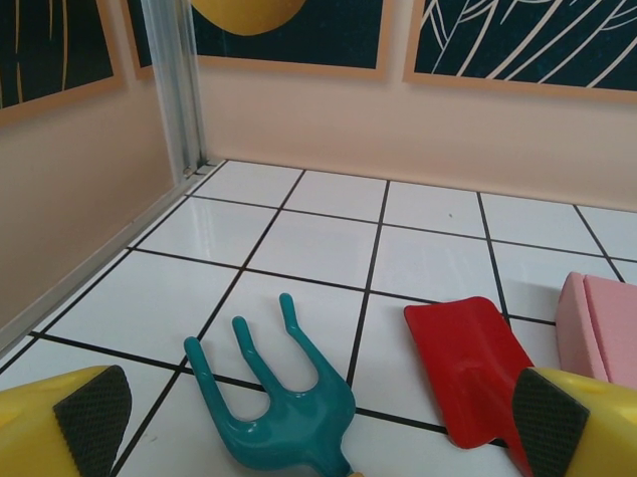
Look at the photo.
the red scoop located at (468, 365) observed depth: 22.9 cm
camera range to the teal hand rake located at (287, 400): 21.2 cm
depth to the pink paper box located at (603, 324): 22.2 cm
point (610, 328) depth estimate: 21.9 cm
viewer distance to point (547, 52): 39.5 cm
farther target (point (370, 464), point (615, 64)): point (615, 64)
